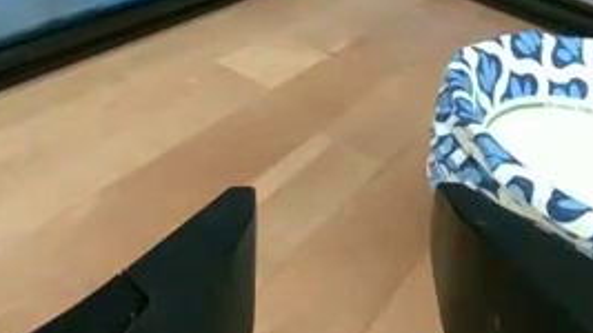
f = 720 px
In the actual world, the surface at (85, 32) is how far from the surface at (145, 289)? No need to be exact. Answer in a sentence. The 3D distance between the surface at (85, 32) and the surface at (145, 289) comes to 41 cm.
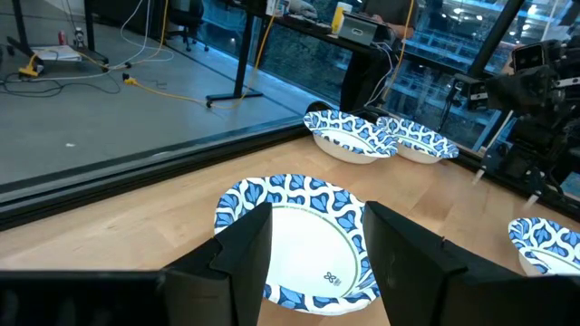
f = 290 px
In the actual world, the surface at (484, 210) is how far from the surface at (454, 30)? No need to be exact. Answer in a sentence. The 3D distance between the surface at (484, 210) and the surface at (454, 30) comes to 285 cm.
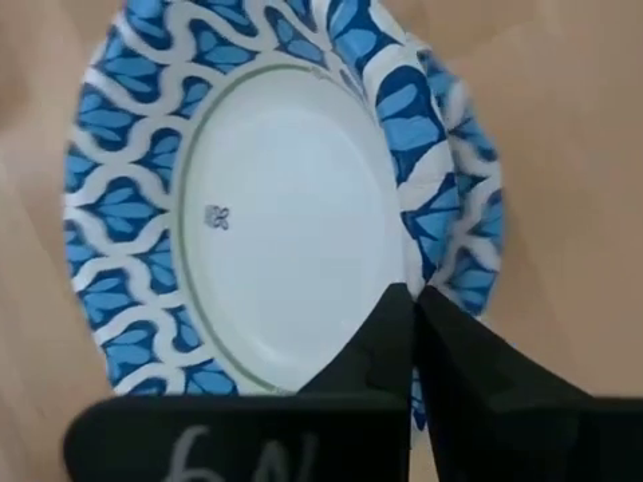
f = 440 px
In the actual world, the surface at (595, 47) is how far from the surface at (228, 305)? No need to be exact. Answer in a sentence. The 3D distance between the surface at (595, 47) and the surface at (228, 305) comes to 20 cm.
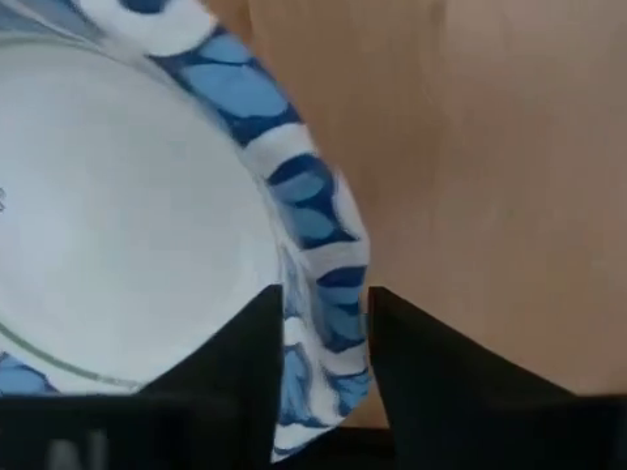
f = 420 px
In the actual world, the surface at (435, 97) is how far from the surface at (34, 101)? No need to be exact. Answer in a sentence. The 3D distance between the surface at (435, 97) and the surface at (34, 101) comes to 11 cm.
